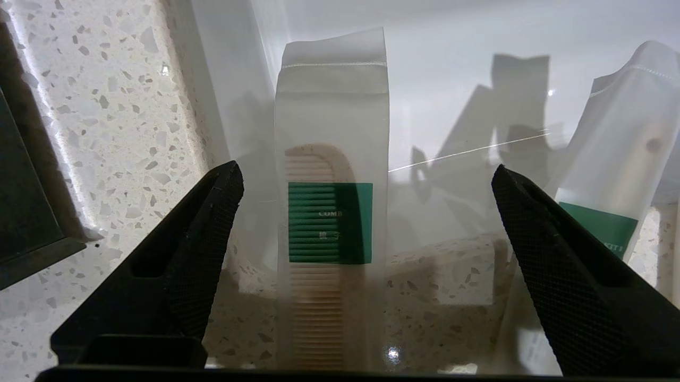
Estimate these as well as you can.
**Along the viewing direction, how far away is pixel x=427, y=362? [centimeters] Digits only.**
13.0

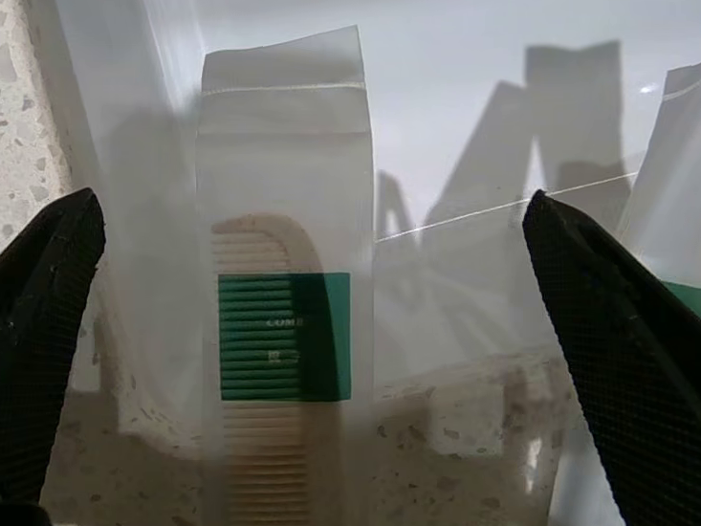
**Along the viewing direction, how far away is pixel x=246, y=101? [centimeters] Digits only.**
14.0

